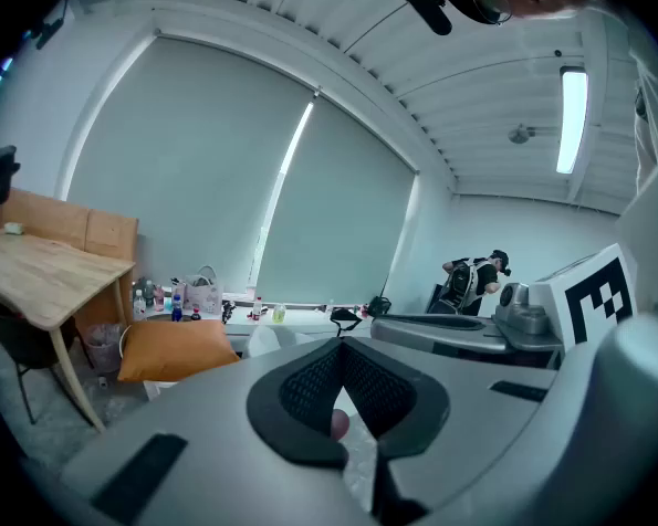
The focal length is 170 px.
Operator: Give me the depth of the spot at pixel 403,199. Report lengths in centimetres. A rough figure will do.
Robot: 206
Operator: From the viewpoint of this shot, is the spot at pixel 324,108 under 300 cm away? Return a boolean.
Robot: True
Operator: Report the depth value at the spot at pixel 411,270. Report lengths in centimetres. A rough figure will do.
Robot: 218
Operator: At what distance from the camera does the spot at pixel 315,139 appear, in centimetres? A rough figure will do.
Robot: 128
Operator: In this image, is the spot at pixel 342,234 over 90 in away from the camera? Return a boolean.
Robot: False
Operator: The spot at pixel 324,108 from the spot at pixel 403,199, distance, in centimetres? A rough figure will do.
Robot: 146
